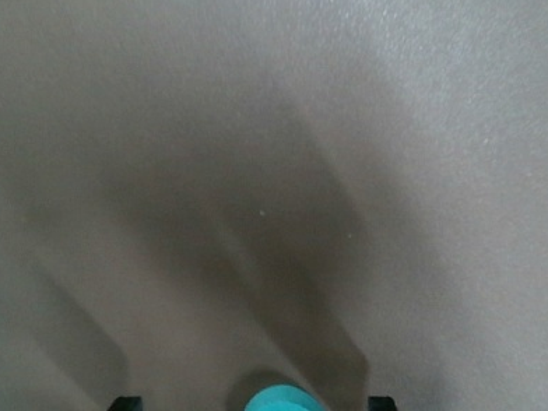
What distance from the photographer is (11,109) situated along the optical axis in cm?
14.2

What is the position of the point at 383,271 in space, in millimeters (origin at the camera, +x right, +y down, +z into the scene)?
(30, 18, 146)

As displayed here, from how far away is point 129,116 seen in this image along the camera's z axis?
0.461ft

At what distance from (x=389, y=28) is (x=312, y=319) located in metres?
0.079

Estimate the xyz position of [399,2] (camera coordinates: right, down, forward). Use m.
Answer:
(0.030, -0.049, 0.131)

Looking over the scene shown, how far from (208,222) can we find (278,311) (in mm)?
31

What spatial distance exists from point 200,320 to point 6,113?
75 mm

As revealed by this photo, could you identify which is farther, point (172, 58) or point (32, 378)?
point (32, 378)

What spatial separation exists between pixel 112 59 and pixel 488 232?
4.22 inches

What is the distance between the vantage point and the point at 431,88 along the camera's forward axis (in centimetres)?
13.5

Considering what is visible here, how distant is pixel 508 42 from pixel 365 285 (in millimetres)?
72

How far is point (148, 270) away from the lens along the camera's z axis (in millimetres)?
150

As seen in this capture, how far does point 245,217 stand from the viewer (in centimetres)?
14.5

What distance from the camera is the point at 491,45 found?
0.132 m

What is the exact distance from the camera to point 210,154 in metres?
0.142

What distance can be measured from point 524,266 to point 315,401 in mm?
70

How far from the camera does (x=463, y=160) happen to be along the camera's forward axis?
13.9 centimetres

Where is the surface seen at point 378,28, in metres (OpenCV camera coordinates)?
(0.026, -0.043, 0.133)

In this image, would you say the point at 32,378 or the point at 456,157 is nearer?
the point at 456,157

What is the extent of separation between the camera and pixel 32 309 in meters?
0.154

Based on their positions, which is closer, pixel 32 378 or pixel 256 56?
pixel 256 56
